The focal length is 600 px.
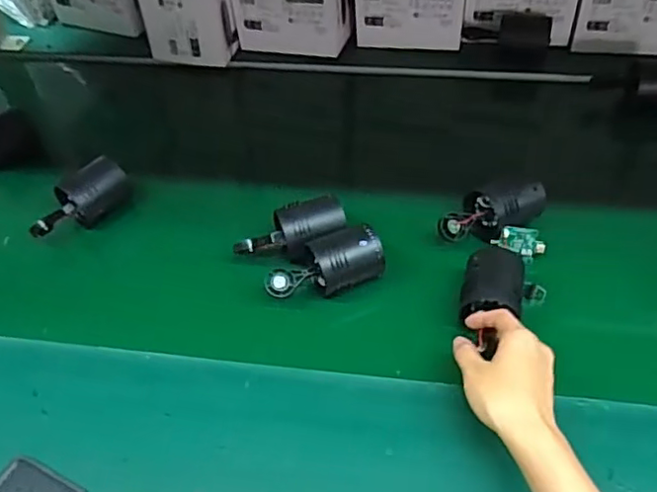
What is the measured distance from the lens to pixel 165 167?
1.064 meters

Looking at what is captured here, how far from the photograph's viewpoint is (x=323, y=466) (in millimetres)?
471

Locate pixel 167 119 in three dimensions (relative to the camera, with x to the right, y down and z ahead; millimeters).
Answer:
(-263, -202, 1006)

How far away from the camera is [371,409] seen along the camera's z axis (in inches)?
19.45

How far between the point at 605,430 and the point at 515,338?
0.376 ft

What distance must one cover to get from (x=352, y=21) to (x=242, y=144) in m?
0.261

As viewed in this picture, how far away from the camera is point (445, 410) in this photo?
481 mm

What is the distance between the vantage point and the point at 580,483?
37.3 cm

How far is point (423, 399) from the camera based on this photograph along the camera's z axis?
49.1 centimetres

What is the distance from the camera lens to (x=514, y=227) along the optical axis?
623 millimetres

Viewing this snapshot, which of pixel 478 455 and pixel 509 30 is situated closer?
pixel 478 455

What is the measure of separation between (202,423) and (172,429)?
2.5 centimetres

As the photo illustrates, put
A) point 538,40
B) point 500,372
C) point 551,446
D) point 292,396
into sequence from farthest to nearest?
point 538,40
point 292,396
point 500,372
point 551,446

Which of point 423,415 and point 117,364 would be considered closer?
point 423,415

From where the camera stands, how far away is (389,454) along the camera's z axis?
1.535 ft

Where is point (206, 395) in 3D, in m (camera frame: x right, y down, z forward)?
(-0.108, 0.134, 0.522)

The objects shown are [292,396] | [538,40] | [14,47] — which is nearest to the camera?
[292,396]

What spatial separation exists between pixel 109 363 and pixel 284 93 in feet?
1.901

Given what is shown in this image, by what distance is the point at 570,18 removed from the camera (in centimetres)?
87.7

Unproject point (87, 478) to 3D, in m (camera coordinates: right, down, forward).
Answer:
(-0.194, 0.189, 0.468)

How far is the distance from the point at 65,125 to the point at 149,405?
75.4 centimetres

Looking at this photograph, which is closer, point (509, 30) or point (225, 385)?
point (225, 385)

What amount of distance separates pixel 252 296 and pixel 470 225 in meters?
0.249
